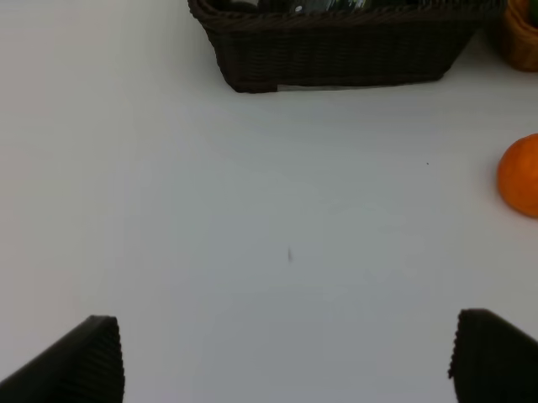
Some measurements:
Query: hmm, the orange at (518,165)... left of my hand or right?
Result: Right.
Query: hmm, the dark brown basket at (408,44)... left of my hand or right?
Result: Right.
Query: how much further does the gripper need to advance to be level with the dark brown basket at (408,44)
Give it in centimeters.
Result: Approx. 42.0 cm.
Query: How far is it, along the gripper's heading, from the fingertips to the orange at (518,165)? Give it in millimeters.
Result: Approx. 321 mm.
